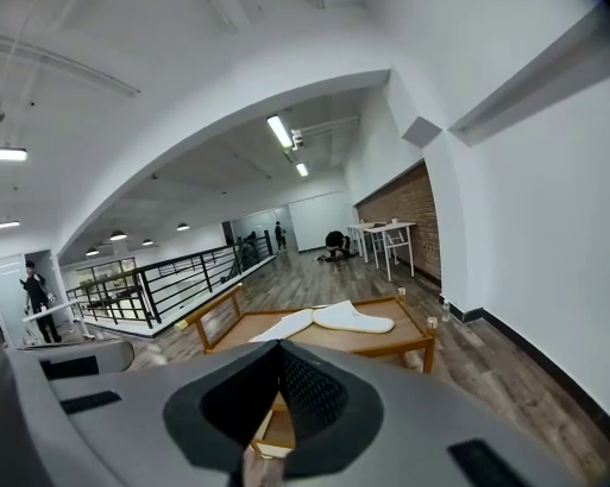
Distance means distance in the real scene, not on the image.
[INFO] dist the spot at pixel x=289, y=250 to the spot at pixel x=338, y=113: 3.6m
[INFO] farther target (the spot at pixel x=155, y=336, the spot at pixel x=338, y=113): the spot at pixel x=338, y=113
[INFO] the spot at pixel x=151, y=153 depth (from camera): 1.5m
[INFO] the spot at pixel x=407, y=227 camera range: 2.4m
